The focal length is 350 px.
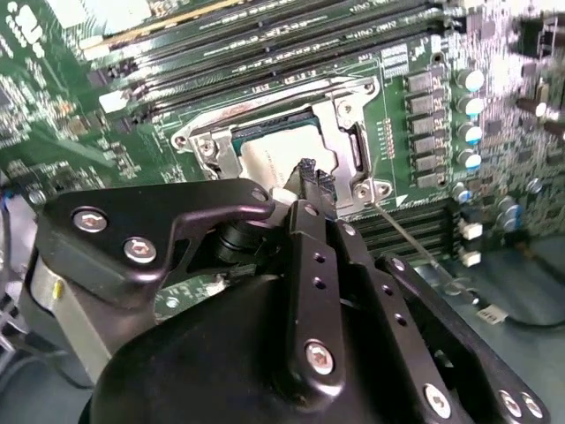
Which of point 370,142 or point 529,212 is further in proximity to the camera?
point 529,212

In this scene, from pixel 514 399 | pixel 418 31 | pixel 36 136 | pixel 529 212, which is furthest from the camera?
pixel 529 212

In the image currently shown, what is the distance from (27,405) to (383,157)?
0.262 m

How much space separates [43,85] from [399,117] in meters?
0.166

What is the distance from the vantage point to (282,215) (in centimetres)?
12.1

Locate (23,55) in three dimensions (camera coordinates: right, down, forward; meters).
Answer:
(-0.112, -0.068, 0.151)

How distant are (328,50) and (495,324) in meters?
0.160

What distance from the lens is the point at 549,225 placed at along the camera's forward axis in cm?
20.7

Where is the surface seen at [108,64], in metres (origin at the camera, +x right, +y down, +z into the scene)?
(-0.071, -0.059, 0.142)

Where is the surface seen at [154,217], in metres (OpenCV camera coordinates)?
(-0.029, 0.002, 0.080)

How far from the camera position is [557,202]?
19.9 centimetres

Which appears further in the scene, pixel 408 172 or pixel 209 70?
pixel 408 172

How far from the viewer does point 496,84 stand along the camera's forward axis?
0.532ft

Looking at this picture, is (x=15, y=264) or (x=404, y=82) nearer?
(x=404, y=82)

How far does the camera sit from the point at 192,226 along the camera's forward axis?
0.090 meters

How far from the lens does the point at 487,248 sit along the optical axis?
0.706 ft

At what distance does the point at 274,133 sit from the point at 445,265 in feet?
0.450

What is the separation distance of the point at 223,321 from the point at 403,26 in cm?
14.0

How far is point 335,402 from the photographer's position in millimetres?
63

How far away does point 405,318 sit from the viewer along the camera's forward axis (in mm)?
85

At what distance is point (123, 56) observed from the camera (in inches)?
5.73

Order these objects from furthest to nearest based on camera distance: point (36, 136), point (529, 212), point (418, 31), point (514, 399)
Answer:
point (529, 212)
point (36, 136)
point (418, 31)
point (514, 399)

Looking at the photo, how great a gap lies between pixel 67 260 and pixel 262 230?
0.184ft
